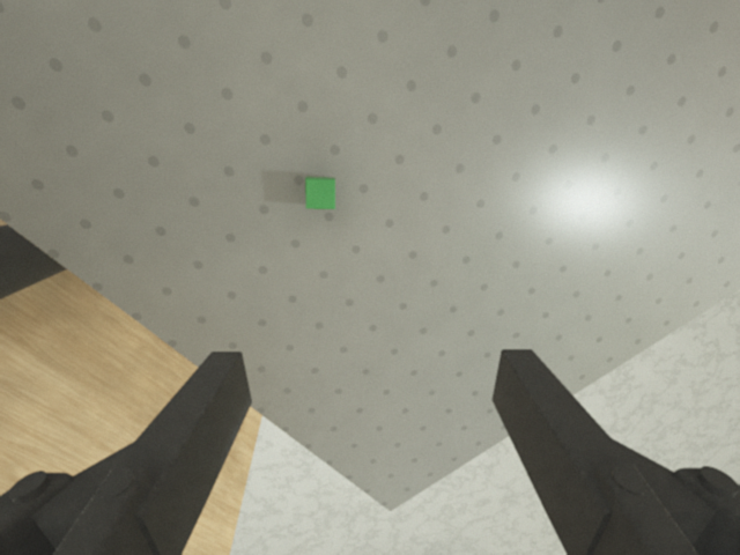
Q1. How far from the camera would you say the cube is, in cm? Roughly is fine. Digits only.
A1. 22

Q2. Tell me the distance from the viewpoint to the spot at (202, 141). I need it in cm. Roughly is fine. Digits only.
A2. 22

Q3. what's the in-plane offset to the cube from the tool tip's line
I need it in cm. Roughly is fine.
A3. 4 left and 3 up

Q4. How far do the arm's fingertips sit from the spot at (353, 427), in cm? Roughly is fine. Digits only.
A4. 27

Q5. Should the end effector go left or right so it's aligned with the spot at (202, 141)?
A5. left

